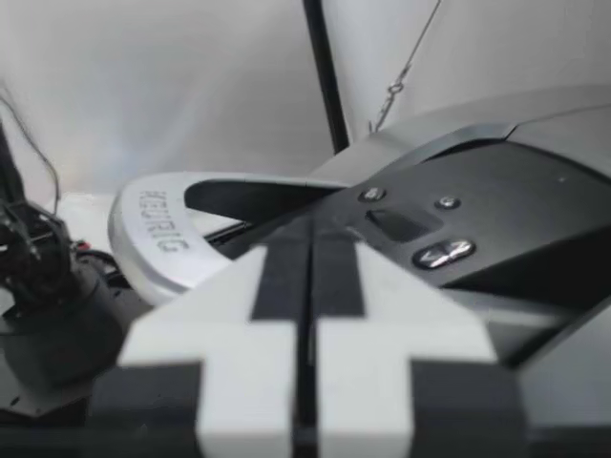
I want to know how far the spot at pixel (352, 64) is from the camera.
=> About 30.0 inches from the camera.
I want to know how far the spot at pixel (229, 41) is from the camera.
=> About 31.9 inches from the camera.
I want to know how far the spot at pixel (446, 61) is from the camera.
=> About 23.0 inches from the camera.
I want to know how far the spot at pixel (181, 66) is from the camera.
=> About 33.0 inches from the camera.
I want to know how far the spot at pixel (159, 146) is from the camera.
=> About 35.7 inches from the camera.
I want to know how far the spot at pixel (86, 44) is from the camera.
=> About 32.9 inches from the camera.
